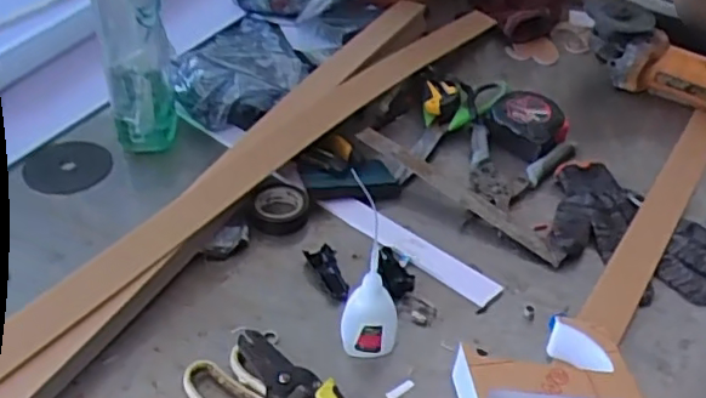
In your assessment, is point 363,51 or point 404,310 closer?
point 404,310

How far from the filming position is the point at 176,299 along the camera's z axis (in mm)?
625

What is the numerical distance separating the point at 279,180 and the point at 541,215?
0.891 feet

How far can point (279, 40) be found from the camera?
93.4 cm

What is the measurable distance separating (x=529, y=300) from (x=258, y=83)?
1.238 ft

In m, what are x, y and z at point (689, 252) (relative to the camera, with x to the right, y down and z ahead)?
(0.329, 0.053, 0.702)

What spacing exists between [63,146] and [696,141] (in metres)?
0.726

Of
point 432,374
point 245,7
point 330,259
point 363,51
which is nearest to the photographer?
point 432,374

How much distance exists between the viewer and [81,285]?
1.915 ft

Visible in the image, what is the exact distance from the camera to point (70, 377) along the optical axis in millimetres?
556

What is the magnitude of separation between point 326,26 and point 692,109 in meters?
0.489

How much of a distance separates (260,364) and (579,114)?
55.1cm

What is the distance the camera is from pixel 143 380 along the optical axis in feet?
1.846

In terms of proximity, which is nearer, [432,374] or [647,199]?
[432,374]

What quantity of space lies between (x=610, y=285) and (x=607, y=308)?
0.034m

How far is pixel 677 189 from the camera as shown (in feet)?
2.575

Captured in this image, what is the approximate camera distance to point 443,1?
44.56 inches

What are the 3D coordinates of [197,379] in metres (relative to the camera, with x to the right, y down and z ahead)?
(-0.122, 0.141, 0.560)

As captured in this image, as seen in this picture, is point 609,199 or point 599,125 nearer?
point 609,199

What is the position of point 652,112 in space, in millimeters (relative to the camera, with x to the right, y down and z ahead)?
(388, -113, 931)

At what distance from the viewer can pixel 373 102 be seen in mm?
846

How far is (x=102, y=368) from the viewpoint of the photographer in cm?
56.8

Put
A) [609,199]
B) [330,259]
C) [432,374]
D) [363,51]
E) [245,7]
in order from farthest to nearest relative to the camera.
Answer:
[245,7], [363,51], [609,199], [330,259], [432,374]
